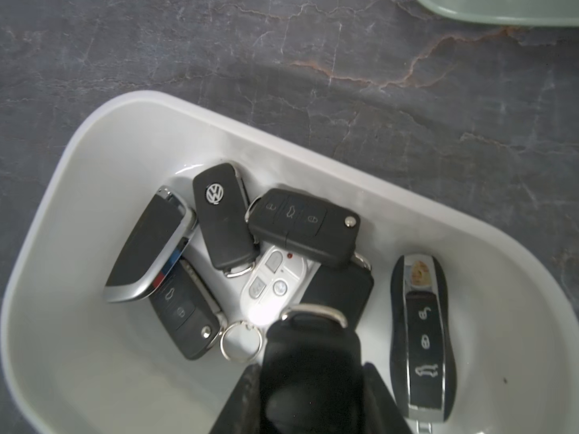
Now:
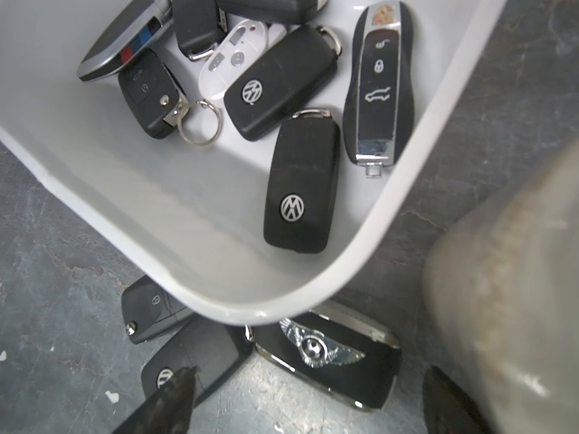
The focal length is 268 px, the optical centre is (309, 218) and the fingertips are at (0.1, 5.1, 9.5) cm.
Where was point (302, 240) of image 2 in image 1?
out of view
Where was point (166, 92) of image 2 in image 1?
[206, 323]
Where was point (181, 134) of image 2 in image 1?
[221, 351]
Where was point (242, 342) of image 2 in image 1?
out of view
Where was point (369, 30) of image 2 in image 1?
[409, 289]
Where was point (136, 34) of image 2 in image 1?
[167, 259]
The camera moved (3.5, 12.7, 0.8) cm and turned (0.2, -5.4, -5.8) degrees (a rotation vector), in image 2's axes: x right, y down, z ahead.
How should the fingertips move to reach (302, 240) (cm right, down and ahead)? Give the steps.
Match in image 1: out of view, so can't triangulate
Depth ≈ 12.7 cm
Right of the camera = (x - centre x) × depth / focal length = (302 - 309) × 12.7 / 268 = -0.3 cm
Down from the camera = (y - centre y) × depth / focal length = (240 - 218) × 12.7 / 268 = 1.0 cm
From the fingertips = (right, down, depth) - fingertips = (-0.3, 1.0, 12.7) - (0.1, 5.1, 9.5) = (-0.4, -4.1, 3.2) cm
Would closing now pinch that exact spot? no
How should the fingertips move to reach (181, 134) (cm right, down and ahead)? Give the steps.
Match in image 1: (221, 351)
Lens distortion: small
With the camera's turn undone = (221, 351) rotated by (-0.2, 5.4, 5.8) degrees = (236, 340)
Shift in y = 340 - 134 = 206 px
Pixels from centre = 340 - 218 = 122 px
Depth = (focal length × move down - pixels from centre × move ahead) / shift = (268 × 12.7 - 122 × 0.8) / 206 = (3403.6 - 97.6) / 206 = 3306 / 206 = 16.0 cm
Right of the camera ≈ -7.6 cm
Down from the camera ≈ -4.7 cm
From the fingertips = (right, down, depth) - fingertips = (-7.6, -4.7, 16.0) - (0.1, 5.1, 9.5) = (-7.7, -9.8, 6.5) cm
Would closing now pinch that exact spot? no
